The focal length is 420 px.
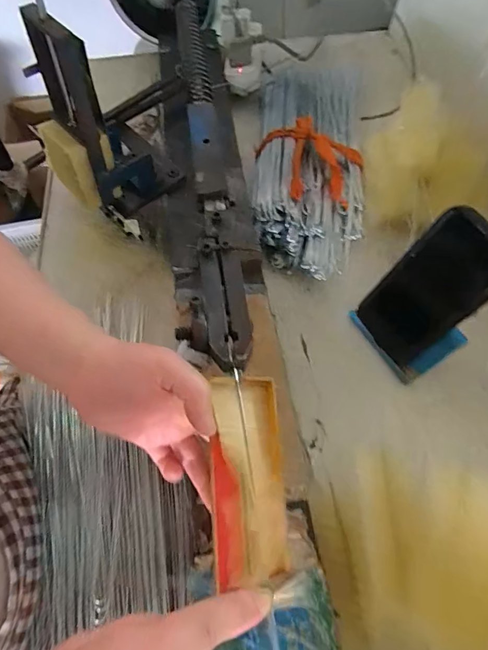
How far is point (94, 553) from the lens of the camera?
37.7 cm

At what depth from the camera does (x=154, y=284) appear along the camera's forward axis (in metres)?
0.526

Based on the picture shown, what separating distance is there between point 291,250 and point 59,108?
0.297m

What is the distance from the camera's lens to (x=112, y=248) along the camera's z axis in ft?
1.809

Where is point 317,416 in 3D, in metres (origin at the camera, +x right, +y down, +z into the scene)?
(0.074, 0.094, 0.452)

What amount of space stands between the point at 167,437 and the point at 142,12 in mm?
773

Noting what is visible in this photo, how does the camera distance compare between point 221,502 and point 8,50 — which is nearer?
point 221,502

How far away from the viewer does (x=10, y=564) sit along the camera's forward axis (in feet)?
0.995

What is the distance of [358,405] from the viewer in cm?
45.4

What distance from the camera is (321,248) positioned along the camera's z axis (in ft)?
1.686

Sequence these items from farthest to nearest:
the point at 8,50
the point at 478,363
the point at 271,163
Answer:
the point at 8,50, the point at 271,163, the point at 478,363

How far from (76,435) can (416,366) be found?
35.8 cm

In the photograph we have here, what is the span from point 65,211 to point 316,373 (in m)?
0.408

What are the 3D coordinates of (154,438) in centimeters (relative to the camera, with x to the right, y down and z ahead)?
(-6.9, 8.5, 31.7)

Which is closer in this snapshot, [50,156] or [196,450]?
[196,450]

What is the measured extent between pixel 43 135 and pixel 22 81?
108.8 cm

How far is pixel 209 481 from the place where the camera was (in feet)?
1.001

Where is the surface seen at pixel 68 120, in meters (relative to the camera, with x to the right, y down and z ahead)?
(-0.173, -0.203, 0.387)

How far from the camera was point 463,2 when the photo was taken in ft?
2.090

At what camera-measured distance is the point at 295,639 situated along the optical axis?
0.330 meters

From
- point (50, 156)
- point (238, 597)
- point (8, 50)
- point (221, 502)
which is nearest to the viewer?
point (238, 597)

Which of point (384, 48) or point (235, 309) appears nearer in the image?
point (235, 309)
